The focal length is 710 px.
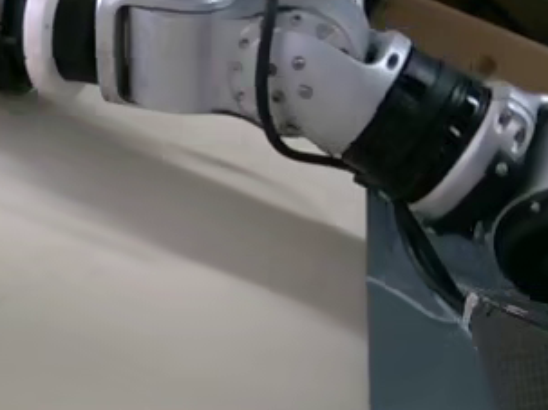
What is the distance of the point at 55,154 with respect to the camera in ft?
1.074

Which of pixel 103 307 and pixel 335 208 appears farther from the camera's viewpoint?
pixel 335 208

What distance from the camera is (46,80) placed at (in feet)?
1.064

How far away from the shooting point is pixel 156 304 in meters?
0.280

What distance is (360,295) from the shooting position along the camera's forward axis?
334 millimetres

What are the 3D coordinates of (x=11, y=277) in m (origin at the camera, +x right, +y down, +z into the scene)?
(-0.100, 0.027, 0.260)

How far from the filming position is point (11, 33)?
324mm

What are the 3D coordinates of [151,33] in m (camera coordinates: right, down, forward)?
(-0.053, -0.073, 0.305)

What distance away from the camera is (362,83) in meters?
0.304

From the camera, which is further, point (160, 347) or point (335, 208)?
point (335, 208)

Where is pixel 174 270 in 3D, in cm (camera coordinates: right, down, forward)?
(-4.2, 2.8, 29.9)

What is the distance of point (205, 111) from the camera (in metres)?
0.324

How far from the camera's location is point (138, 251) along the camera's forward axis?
299 millimetres

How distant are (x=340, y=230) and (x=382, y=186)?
4.7cm

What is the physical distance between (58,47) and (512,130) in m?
0.197

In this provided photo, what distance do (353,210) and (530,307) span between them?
0.296m

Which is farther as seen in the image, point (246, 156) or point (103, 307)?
point (246, 156)

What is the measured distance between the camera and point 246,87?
0.310 m

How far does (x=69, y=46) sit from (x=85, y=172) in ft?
0.187

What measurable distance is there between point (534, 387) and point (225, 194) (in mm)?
274

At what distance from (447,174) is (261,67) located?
0.295ft
